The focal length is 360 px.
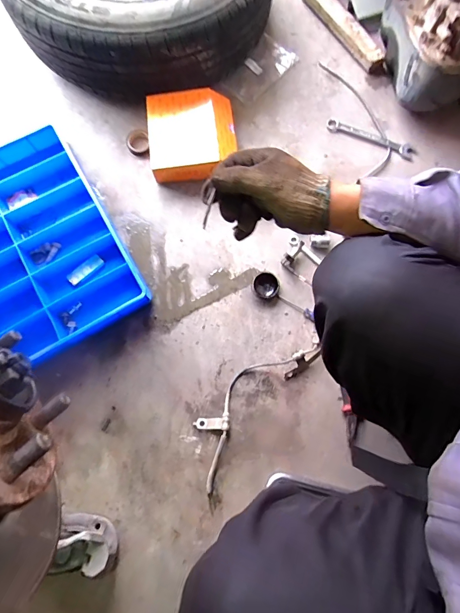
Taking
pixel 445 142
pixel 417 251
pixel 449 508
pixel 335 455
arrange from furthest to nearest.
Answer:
pixel 445 142 > pixel 335 455 > pixel 417 251 > pixel 449 508

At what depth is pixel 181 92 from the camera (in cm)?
74.2

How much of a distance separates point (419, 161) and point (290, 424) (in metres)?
0.646

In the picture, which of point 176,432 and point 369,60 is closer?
point 176,432

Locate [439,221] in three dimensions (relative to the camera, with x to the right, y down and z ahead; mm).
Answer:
(215, -88, 353)

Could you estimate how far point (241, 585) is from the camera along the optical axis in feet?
1.116

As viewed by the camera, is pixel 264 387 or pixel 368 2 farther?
pixel 368 2

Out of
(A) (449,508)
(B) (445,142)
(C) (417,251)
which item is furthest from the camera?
(B) (445,142)

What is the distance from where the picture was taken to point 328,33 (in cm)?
84.8

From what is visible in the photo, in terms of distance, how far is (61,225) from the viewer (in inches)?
28.90

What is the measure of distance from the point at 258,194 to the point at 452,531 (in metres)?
0.313

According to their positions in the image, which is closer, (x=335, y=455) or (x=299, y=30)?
(x=335, y=455)

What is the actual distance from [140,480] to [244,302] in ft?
1.208

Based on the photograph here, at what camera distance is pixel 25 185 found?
0.764 meters

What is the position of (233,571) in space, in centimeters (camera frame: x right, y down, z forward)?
(0.4, 22.5, 34.7)

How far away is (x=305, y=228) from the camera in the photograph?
402mm

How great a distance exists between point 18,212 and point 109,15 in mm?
423

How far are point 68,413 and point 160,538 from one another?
0.878ft

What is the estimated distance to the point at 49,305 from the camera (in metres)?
0.704

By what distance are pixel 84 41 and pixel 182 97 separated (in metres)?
0.210

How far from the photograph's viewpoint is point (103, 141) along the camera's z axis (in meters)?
0.805

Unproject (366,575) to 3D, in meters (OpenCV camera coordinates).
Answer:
(0.121, 0.231, 0.345)

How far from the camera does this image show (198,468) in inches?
27.57
